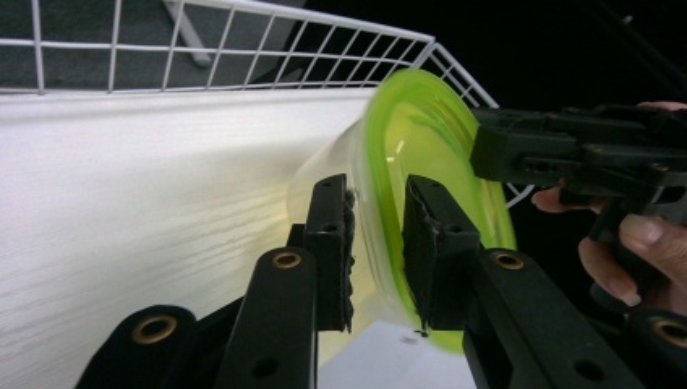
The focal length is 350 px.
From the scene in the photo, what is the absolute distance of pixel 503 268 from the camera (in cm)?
6.8

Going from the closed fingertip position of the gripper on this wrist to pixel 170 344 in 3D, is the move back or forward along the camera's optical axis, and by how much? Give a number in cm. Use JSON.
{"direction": "back", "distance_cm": 6.2}

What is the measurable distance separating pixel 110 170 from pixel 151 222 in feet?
0.09

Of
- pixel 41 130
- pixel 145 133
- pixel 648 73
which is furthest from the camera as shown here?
pixel 648 73

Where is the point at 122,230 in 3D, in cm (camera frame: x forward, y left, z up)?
(13.2, 8.3, -1.4)

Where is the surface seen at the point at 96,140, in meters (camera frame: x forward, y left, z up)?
(0.146, 0.103, 0.023)

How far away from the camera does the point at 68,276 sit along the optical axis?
0.375ft

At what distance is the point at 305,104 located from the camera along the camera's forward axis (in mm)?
241

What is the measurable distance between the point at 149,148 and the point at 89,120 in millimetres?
25

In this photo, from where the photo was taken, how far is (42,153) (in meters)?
0.13

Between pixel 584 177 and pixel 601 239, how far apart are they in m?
0.04

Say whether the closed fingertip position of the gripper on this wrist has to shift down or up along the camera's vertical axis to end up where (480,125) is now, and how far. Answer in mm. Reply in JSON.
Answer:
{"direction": "up", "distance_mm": 40}

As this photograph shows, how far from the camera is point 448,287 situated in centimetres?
7.6

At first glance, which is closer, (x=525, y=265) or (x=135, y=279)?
(x=525, y=265)

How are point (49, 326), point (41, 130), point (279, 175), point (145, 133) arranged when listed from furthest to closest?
point (279, 175)
point (145, 133)
point (41, 130)
point (49, 326)

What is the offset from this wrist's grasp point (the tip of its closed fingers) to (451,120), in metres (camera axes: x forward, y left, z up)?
(0.051, -0.041, 0.042)

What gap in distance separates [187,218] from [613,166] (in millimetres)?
177

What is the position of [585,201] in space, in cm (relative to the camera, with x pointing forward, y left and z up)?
(18.2, -12.6, -0.4)

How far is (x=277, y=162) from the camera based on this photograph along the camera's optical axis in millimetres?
195

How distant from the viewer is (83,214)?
128 millimetres

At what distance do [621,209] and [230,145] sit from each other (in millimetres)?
191

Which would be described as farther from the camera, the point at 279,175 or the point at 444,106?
the point at 279,175

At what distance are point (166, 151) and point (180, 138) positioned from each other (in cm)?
1.1

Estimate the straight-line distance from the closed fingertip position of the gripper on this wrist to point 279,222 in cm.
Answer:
7.2

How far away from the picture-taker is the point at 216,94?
19.9cm

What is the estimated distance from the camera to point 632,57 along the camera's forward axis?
2.460 feet

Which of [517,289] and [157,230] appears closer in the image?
[517,289]
